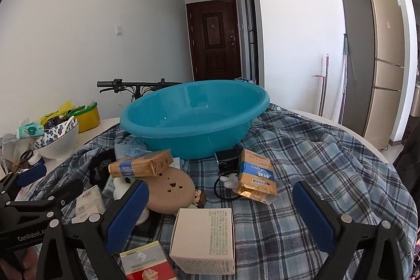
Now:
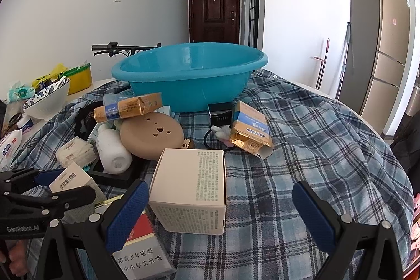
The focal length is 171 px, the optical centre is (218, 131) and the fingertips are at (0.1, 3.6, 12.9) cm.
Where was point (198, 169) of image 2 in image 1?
[210, 228]
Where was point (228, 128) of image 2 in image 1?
[236, 177]
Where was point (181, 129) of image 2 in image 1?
[192, 182]
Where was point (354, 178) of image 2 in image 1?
[355, 211]
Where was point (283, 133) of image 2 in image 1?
[288, 175]
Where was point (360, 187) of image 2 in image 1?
[361, 219]
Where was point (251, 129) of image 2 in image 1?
[256, 179]
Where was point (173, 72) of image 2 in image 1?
[180, 124]
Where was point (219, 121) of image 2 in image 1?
[226, 168]
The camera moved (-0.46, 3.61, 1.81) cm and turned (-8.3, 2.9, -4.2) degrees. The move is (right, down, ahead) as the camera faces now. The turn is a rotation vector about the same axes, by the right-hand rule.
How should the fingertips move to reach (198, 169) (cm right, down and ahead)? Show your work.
In image 1: (210, 228)
Lens distortion: too large to triangulate
Depth ≈ 12.6 cm
Right of the camera = (x - centre x) · depth / focal length = (198 - 218) · 12.6 / 171 = -1.5 cm
Down from the camera = (y - centre y) · depth / focal length = (169 - 131) · 12.6 / 171 = 2.8 cm
From the fingertips = (right, down, depth) - fingertips = (-1.5, 2.8, 12.6) - (0.1, 3.6, 12.9) = (-1.6, -0.8, -0.3) cm
Would the fingertips close on that exact spot? yes
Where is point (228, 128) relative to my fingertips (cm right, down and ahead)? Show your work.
In image 1: (236, 177)
Lens distortion: too large to triangulate
Depth ≈ 23.2 cm
Right of the camera = (x - centre x) · depth / focal length = (228 - 218) · 23.2 / 171 = 1.4 cm
Down from the camera = (y - centre y) · depth / focal length = (128 - 131) · 23.2 / 171 = -0.4 cm
From the fingertips = (right, down, depth) - fingertips = (1.4, -0.4, 23.2) - (0.1, 3.6, 12.9) = (1.3, -4.0, 10.3) cm
Would the fingertips close on that exact spot? no
